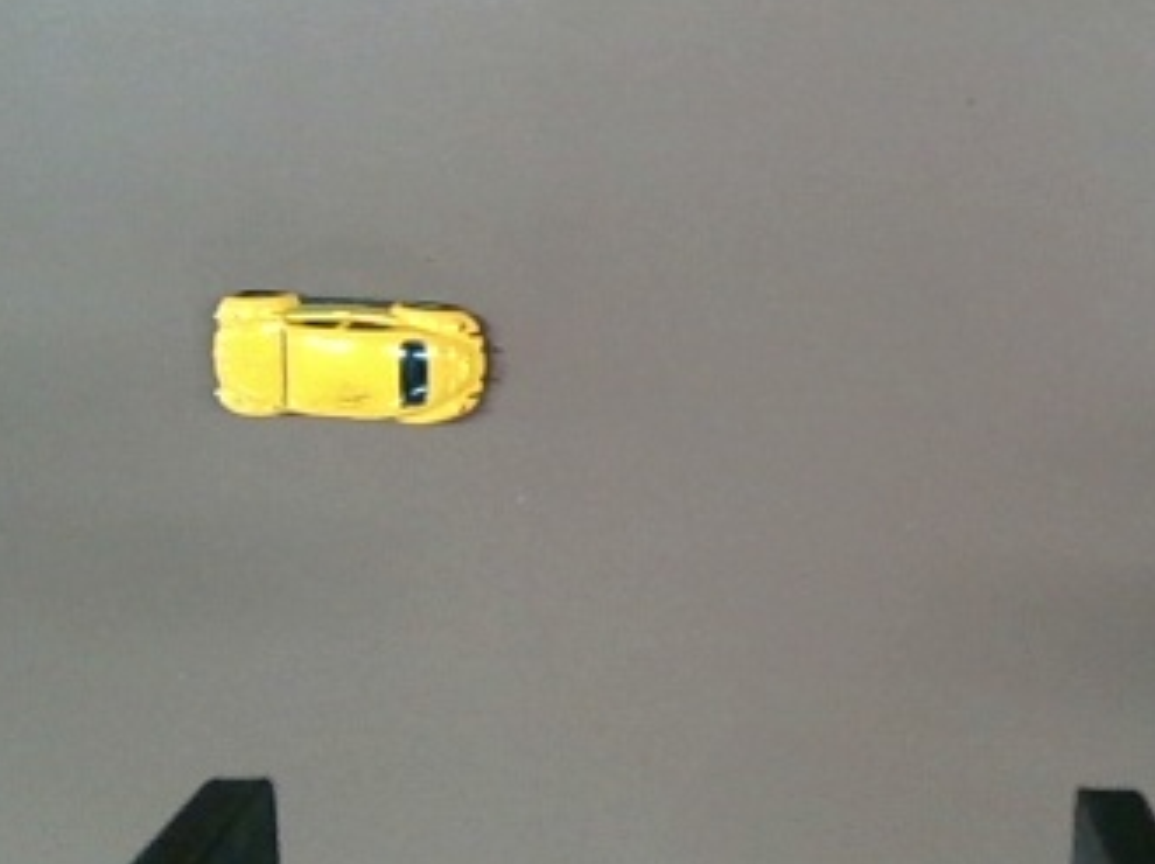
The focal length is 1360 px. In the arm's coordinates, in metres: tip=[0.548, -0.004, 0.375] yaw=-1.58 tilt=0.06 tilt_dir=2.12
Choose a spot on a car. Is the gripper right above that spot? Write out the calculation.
Car: at (404, 362)
Going straight down, the gripper lands at: (785, 336)
Offset right in the image ≈ -0.143 m
Offset up in the image ≈ -0.004 m
Image right, in the arm's axes = (cos(yaw), sin(yaw)) = (cos(-1.58), sin(-1.58)) = (-0.009, -1.000)
Image up, in the arm's axes = (-sin(yaw), cos(yaw)) = (1.000, -0.009)
Move = offset right × image right + offset up × image up = -0.143 × (-0.009, -1.000) + (-0.004) × (1.000, -0.009) = (-0.003, 0.143) m
Goal = tip + move = (0.548, -0.004) + (-0.003, 0.143) = (0.545, 0.139) m
Length of the move = √((-0.003)² + 0.143²) = 0.143 m
Lined up (within 0.02 m)? 0.143 ≥ 0.02, so no
